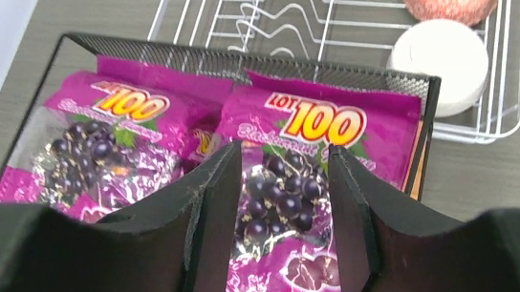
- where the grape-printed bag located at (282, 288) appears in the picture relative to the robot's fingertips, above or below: below
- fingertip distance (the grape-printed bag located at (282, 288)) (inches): 4.5
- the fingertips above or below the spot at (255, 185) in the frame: above
